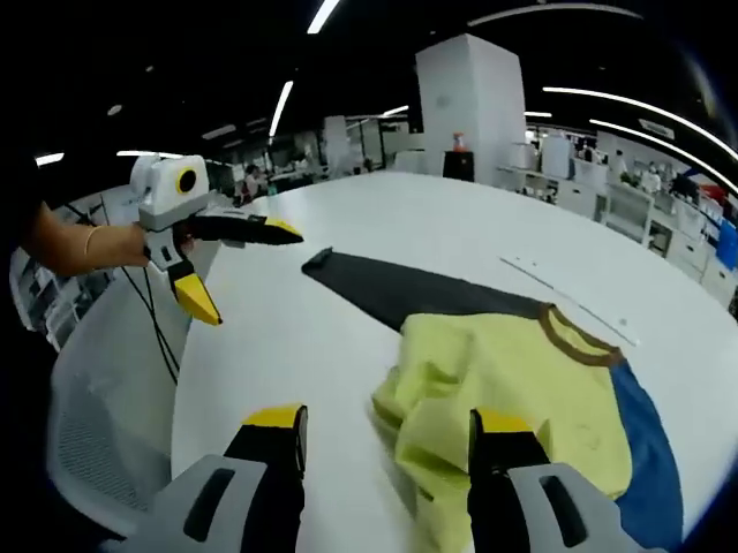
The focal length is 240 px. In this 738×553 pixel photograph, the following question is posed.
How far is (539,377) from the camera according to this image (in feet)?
0.674

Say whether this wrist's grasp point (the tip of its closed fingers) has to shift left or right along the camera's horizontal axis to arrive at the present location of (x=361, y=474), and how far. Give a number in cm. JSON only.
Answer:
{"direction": "left", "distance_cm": 2.8}

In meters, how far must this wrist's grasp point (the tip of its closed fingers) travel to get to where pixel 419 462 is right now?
0.061

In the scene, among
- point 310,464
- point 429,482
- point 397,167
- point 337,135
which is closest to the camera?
point 429,482

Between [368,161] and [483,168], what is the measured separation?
11.937 ft

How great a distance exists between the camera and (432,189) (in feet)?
3.204

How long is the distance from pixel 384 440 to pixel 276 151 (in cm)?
592.9

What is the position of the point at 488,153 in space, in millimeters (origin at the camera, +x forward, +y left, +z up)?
(2275, -1220, 1641)

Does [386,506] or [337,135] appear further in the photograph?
[337,135]

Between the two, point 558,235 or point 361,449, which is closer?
point 361,449

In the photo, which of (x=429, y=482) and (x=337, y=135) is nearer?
(x=429, y=482)

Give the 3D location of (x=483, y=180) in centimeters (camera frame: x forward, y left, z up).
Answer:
(243.2, -117.6, 134.5)

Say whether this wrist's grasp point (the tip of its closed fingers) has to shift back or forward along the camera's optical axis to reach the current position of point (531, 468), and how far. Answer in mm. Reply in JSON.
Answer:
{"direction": "back", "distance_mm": 77}

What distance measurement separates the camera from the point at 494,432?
2.98 inches

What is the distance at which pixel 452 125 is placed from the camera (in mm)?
2347

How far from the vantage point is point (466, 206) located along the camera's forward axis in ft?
2.361

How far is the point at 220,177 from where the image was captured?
420.0 centimetres

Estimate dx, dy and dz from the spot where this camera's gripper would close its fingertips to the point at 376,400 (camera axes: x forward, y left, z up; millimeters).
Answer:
(71, 16, -35)

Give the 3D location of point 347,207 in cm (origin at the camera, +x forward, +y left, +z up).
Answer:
(82.8, 12.3, 31.6)

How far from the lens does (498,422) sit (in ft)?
0.268

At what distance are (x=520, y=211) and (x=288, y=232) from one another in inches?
28.49

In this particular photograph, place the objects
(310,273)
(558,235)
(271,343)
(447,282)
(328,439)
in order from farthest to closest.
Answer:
(558,235), (310,273), (447,282), (271,343), (328,439)

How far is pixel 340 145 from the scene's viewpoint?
4.835 metres

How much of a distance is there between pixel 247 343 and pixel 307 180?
5188 millimetres

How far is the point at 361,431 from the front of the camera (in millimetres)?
189

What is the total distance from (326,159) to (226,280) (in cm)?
544.8

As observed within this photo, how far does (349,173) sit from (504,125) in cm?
385.4
